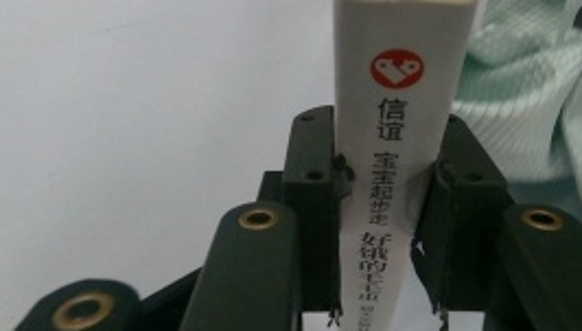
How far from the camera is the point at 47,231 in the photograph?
182 mm

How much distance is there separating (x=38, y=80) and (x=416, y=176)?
0.199 metres

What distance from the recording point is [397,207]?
9.3cm

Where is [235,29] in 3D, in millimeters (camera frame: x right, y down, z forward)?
(-27, -68, 242)

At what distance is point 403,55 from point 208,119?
15.1 cm

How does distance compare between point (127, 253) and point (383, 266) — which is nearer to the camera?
point (383, 266)

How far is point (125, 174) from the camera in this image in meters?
0.195

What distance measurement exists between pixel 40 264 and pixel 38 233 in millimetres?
13

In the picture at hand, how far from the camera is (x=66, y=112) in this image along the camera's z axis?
21.5 centimetres

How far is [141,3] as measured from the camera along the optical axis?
257 millimetres

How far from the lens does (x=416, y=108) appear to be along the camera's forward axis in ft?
0.245

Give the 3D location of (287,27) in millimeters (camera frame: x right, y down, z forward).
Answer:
(-1, -70, 243)

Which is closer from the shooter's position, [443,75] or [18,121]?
[443,75]

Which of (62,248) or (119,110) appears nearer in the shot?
(62,248)

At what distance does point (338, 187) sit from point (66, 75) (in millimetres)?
185

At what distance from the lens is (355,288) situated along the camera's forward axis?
0.120 m

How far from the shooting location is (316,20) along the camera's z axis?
9.65 inches

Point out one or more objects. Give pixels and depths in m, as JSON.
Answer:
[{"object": "board book", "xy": [403, 58], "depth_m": 0.067}]
